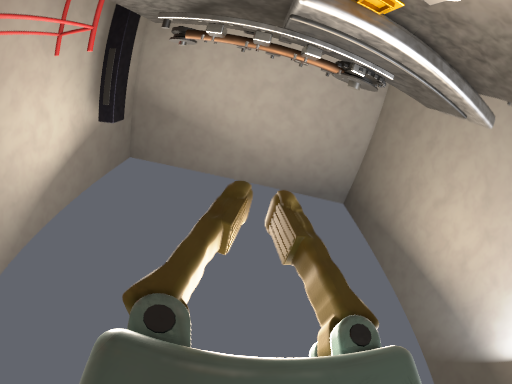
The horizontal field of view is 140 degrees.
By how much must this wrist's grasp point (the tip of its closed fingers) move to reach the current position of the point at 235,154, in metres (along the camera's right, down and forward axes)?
(-0.318, -0.587, 3.060)

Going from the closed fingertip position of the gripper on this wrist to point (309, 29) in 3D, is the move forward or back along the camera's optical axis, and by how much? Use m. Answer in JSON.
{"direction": "forward", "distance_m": 0.469}

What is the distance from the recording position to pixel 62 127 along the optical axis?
1.43 meters

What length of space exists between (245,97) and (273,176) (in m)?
1.31

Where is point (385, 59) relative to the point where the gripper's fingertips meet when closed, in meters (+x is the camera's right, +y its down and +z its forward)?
(0.507, -0.529, 0.464)

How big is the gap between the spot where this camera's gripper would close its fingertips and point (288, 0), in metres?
0.90

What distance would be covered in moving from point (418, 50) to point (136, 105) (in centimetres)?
349.7

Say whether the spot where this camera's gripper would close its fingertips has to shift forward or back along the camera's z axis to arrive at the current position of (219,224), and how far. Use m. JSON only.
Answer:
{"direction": "back", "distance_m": 0.041}

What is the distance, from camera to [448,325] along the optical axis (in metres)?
1.00

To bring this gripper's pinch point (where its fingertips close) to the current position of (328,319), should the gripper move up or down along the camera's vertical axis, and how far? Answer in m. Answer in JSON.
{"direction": "down", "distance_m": 0.043}

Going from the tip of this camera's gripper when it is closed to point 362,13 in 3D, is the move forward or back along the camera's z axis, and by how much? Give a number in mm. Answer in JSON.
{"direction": "forward", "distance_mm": 295}

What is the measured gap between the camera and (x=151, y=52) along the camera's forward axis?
7.853 feet

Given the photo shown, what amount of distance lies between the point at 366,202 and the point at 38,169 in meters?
4.12

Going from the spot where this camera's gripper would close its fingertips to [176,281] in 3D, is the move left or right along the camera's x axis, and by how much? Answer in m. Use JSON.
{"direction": "left", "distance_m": 0.028}

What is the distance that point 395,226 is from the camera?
7.103 ft

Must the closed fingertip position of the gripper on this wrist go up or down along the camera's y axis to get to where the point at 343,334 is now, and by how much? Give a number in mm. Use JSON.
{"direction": "down", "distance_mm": 38}

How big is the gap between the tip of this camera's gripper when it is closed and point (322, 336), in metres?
0.09

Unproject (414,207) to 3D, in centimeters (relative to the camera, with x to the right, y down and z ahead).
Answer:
(179.7, 17.6, 190.7)

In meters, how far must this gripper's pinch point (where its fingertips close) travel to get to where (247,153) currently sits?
3.11

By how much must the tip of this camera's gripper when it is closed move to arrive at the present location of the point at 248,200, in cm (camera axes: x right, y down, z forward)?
(-0.6, -0.3, -1.4)
